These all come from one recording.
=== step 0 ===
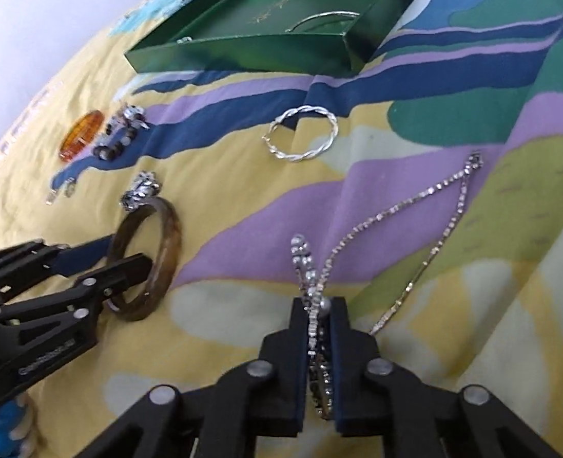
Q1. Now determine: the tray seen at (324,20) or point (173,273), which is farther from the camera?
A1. The tray seen at (324,20)

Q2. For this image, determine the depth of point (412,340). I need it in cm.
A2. 9.1 cm

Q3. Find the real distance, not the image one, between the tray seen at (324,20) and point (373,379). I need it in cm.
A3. 27.7 cm

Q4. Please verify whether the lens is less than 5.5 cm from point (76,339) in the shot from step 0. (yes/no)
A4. No

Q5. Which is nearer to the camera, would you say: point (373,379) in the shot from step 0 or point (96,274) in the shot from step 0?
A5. Point (373,379) in the shot from step 0

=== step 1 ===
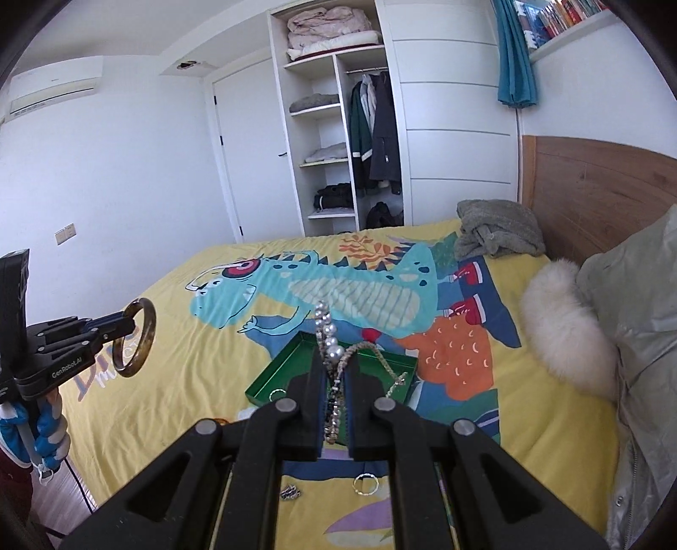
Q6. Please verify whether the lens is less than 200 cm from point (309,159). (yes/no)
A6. Yes

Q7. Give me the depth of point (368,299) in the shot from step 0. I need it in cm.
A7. 10.9 cm

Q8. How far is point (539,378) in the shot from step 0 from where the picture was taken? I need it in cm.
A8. 5.9 cm

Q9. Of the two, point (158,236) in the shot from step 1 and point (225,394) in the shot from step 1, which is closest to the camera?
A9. Point (225,394) in the shot from step 1

